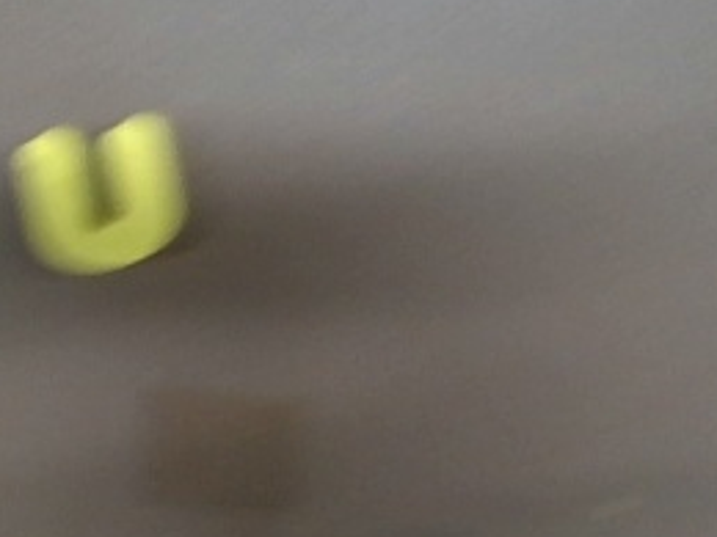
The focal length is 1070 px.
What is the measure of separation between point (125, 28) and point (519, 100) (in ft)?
0.225

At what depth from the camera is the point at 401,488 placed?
20.1 centimetres

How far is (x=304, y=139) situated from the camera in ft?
0.621

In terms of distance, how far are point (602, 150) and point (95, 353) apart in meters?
0.098

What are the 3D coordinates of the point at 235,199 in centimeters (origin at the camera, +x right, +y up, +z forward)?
(-2.2, 1.2, 19.1)

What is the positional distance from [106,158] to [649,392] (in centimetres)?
10.7

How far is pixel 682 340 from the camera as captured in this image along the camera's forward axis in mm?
198

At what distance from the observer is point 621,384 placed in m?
0.199

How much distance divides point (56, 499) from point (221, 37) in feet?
0.299

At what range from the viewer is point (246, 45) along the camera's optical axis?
7.33 inches

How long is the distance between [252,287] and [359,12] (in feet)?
0.167

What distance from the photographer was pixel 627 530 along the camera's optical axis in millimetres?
203

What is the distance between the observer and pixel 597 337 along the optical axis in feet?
0.646

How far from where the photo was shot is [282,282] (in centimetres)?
19.3

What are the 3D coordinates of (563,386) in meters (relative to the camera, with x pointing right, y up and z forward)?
(0.038, -0.022, 0.198)

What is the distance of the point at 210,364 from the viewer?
0.640 ft

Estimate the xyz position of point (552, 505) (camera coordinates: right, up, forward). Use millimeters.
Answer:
(37, -45, 202)

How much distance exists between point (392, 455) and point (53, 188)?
0.078 m
